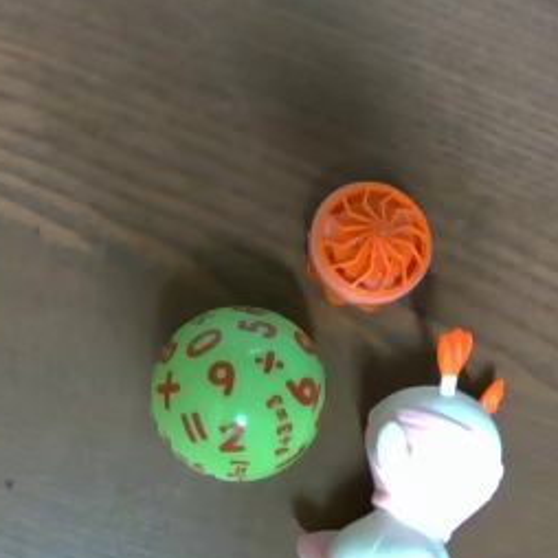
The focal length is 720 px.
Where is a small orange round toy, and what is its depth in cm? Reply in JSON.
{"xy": [370, 233], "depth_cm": 29.6}
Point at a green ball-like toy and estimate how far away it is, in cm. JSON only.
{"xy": [238, 374], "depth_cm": 24.2}
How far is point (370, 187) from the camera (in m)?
0.30
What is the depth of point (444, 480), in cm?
26.7
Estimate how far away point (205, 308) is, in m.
0.31
